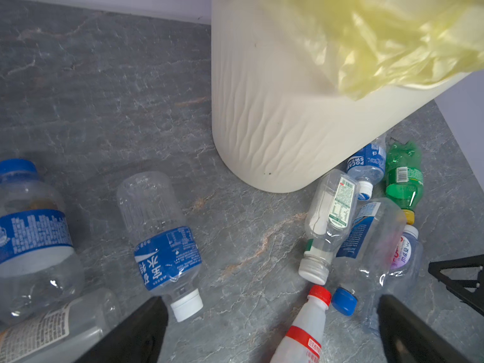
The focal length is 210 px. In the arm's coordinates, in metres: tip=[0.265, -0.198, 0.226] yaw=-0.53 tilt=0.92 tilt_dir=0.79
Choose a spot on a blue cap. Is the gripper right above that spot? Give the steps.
Blue cap: at (16, 167)
Spot straight below the gripper: (214, 298)
Gap right in the image ≈ -0.227 m
Gap up in the image ≈ 0.125 m
Image right, in the arm's axes = (cos(yaw), sin(yaw)) = (cos(-0.53), sin(-0.53)) = (0.863, -0.506)
Image up, in the arm's axes = (-sin(yaw), cos(yaw)) = (0.506, 0.863)
Move = gap right · image right + gap up · image up = -0.227 · (0.863, -0.506) + 0.125 · (0.506, 0.863) = (-0.133, 0.223) m
Goal = tip + move = (0.265, -0.198) + (-0.133, 0.223) = (0.132, 0.025) m
Length of the move = √((-0.133)² + 0.223²) = 0.260 m
Lined up (within 0.02 m)? 0.260 ≥ 0.02, so no
